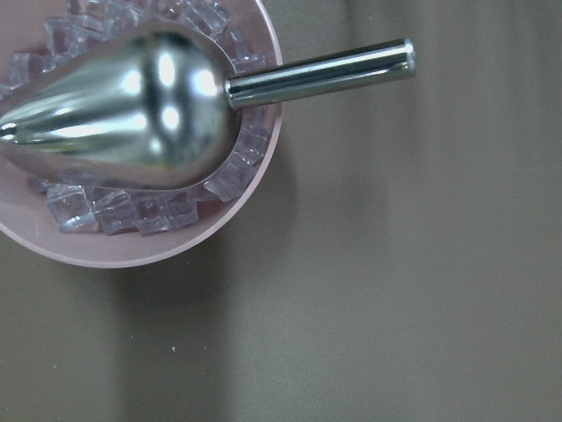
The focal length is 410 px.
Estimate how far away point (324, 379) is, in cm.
32.6
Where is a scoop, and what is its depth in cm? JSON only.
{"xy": [141, 113], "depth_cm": 21.5}
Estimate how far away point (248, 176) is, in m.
0.253
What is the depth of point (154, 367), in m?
0.329
